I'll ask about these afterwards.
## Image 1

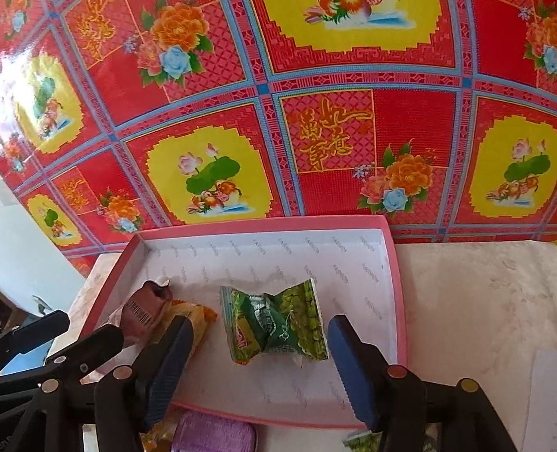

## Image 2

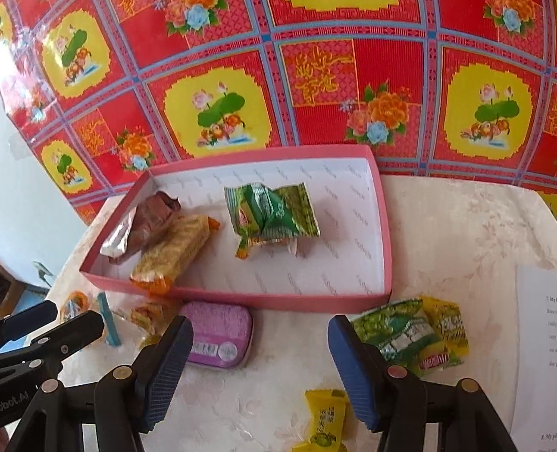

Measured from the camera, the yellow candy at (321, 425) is 11.0 cm away.
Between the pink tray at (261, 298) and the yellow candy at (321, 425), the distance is 8.9 cm.
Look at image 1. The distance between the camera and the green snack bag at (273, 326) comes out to 14.9 cm.
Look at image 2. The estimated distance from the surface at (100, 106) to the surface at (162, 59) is 11.2 cm.
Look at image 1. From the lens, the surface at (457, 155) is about 17.3 cm away.
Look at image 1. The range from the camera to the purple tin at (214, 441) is 12.6 cm.
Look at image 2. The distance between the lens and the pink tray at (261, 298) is 16.7 cm.
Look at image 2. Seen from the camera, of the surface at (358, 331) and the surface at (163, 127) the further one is the surface at (163, 127).
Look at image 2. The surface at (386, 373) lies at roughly 6.9 cm from the camera.
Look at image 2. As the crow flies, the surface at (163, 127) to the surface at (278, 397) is 29.5 cm.
